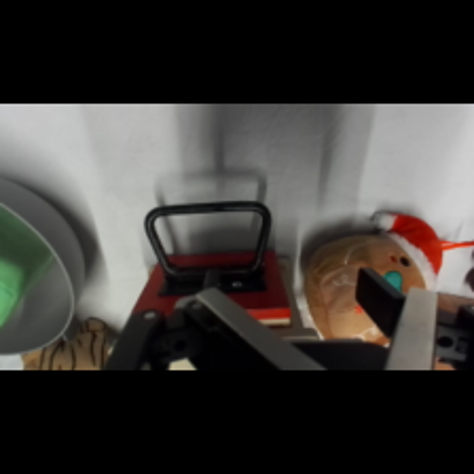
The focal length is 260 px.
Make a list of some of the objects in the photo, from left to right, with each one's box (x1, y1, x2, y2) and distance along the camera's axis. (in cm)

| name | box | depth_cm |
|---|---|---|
| green cup | [0, 205, 55, 328] | 21.9 |
| gray bowl | [0, 178, 85, 355] | 28.0 |
| tiger plush toy | [23, 320, 114, 370] | 27.2 |
| red book | [133, 250, 292, 326] | 18.7 |
| brown gingerbread plush toy | [305, 214, 474, 345] | 22.8 |
| red santa hat | [375, 212, 444, 290] | 23.8 |

